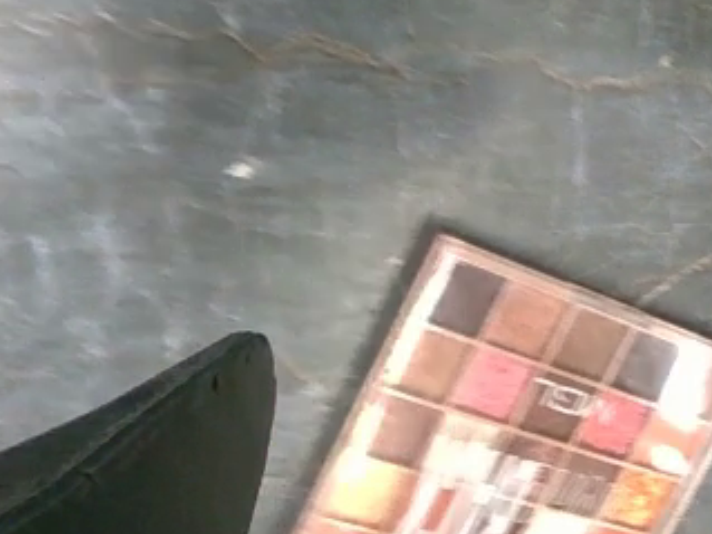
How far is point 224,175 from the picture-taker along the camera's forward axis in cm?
22.6

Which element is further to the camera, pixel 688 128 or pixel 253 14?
pixel 688 128

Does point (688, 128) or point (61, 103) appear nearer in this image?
point (61, 103)

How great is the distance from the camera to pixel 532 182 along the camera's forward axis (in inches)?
9.34

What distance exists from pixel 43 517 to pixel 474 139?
16.0 cm

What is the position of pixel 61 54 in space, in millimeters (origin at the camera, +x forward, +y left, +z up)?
(213, 59, 44)

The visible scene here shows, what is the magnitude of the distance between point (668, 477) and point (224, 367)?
0.574ft

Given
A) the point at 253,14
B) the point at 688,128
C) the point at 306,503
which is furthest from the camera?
the point at 306,503

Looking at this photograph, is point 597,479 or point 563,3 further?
point 597,479

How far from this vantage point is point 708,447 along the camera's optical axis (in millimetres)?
261

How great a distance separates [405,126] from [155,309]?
2.79 inches

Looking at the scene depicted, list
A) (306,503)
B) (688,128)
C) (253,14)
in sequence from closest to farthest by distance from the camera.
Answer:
1. (253,14)
2. (688,128)
3. (306,503)

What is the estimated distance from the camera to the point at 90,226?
22.7 centimetres

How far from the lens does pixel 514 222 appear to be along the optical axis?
0.240 metres

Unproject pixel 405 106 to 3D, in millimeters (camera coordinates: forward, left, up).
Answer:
(226, -12, 37)

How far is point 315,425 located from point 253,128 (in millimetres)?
77

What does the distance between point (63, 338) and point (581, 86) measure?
13.3cm

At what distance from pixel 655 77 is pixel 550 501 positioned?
0.394 feet

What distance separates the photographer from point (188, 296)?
0.772ft

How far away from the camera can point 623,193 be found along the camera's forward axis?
9.51 inches

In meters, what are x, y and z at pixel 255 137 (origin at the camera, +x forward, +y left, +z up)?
(0.224, 0.021, 0.029)

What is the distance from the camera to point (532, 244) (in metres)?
0.243

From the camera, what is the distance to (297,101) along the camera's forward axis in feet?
0.731
